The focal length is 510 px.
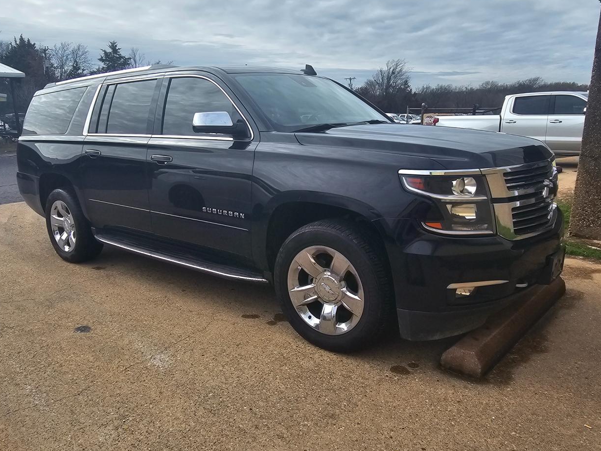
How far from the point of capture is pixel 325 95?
4.37 metres

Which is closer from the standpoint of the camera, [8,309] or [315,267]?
[315,267]

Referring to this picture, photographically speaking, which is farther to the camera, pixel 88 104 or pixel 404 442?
pixel 88 104

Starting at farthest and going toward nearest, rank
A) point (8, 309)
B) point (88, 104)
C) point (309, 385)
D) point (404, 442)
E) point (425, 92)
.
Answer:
1. point (425, 92)
2. point (88, 104)
3. point (8, 309)
4. point (309, 385)
5. point (404, 442)

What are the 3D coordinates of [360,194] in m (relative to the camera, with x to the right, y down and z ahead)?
(0.35, -0.18, 2.99)

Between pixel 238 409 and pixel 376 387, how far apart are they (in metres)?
0.79

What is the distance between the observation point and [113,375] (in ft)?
10.1

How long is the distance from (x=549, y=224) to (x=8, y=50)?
65161 millimetres

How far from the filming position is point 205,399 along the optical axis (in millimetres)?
2834

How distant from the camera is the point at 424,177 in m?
2.82

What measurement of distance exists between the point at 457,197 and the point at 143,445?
2.03m

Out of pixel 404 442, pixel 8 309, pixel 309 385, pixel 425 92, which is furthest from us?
pixel 425 92

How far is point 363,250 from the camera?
3015 mm

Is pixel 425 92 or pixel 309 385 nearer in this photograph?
pixel 309 385

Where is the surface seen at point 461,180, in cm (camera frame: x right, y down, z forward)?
(88, -24, 283)

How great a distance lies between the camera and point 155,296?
4.39m

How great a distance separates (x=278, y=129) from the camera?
3576 mm

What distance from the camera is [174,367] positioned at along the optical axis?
3.19m

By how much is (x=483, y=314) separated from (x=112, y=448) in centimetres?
211

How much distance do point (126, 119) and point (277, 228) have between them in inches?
78.1

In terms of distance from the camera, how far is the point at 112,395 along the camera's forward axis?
9.43 feet

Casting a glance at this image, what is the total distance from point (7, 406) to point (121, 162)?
225 centimetres

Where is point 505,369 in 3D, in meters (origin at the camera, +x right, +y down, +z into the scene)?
(1.22, 0.86, 3.11)
